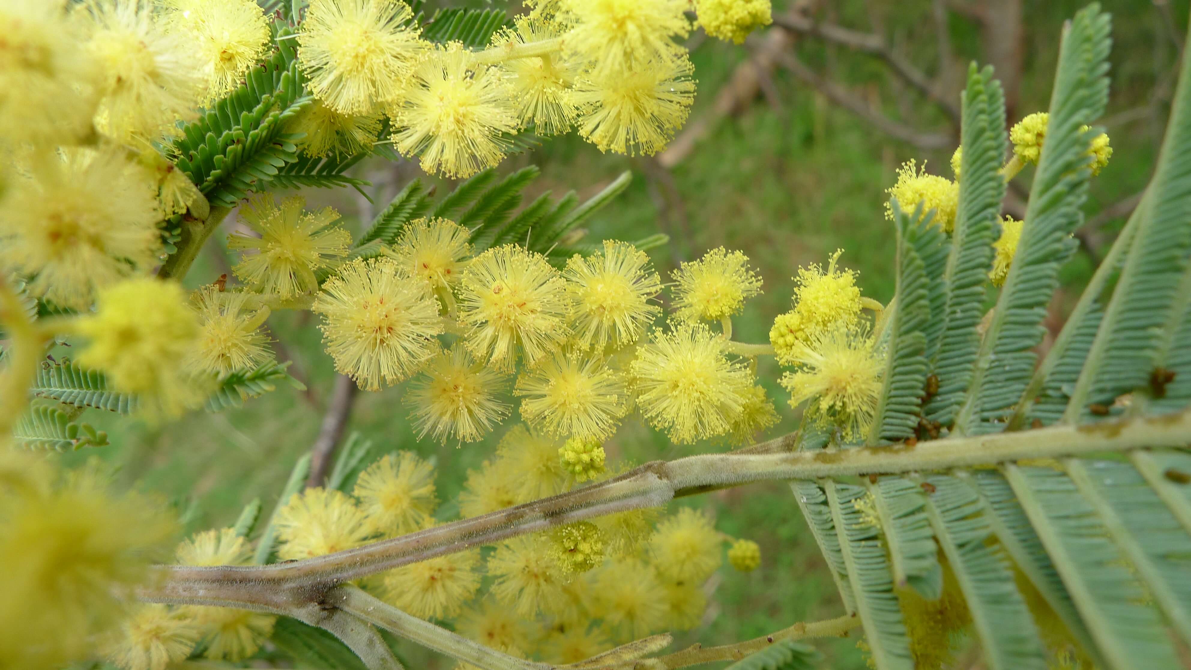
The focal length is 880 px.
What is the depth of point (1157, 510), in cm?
4.9
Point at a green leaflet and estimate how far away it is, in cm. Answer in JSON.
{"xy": [971, 240], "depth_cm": 5.6}
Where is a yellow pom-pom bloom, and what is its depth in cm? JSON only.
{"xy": [143, 342], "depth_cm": 4.3}
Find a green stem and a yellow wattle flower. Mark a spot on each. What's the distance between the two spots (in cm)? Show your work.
Green stem: at (192, 243), depth ≈ 6.4 cm
Yellow wattle flower: at (454, 115), depth ≈ 6.7 cm
Offset in the image plane ≈ 2.1 cm
Depth offset = 6.7 - 6.4 = 0.3 cm
Distance = √(offset in the image plane² + depth offset²) = √(2.1² + 0.3²) = 2.1 cm
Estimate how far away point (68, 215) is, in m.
0.05
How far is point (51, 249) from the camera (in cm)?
4.8
